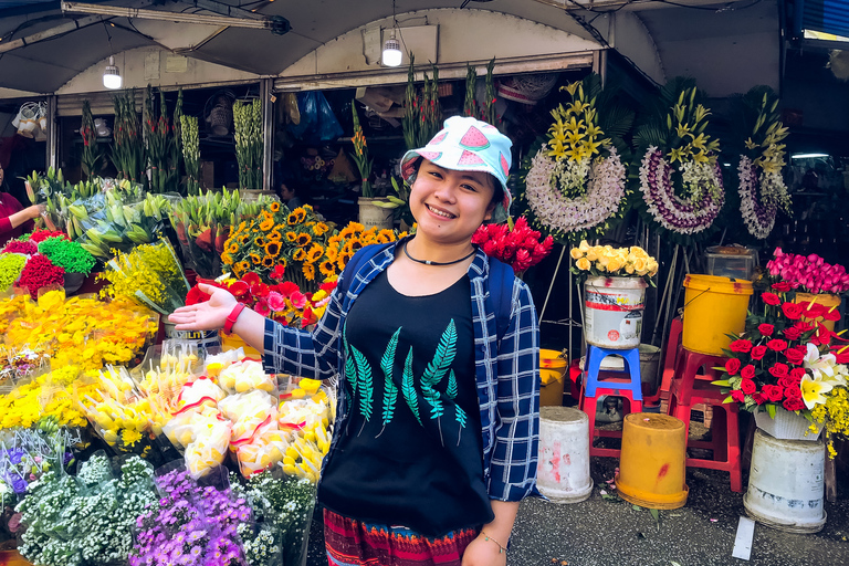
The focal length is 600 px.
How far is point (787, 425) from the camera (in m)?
3.215
